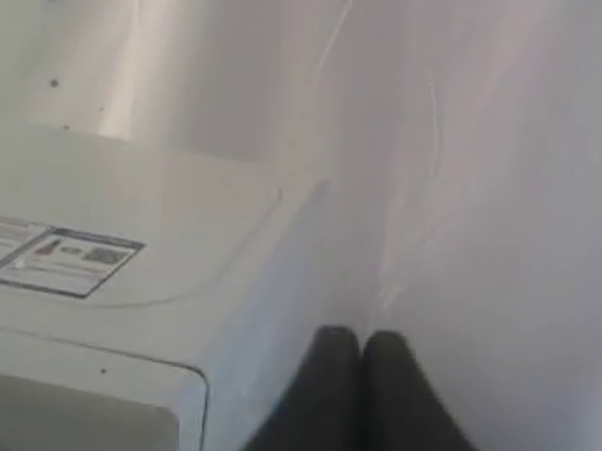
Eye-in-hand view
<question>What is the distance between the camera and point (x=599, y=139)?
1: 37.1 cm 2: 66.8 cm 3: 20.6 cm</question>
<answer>2</answer>
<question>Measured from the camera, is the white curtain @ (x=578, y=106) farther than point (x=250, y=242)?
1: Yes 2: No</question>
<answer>1</answer>
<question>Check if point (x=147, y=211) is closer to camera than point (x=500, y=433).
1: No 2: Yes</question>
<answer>2</answer>
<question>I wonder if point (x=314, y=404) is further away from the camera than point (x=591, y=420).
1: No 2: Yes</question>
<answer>1</answer>
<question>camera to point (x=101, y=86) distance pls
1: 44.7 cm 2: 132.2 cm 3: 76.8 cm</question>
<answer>3</answer>
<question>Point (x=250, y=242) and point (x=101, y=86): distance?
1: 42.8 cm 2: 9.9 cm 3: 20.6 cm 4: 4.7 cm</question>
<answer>1</answer>
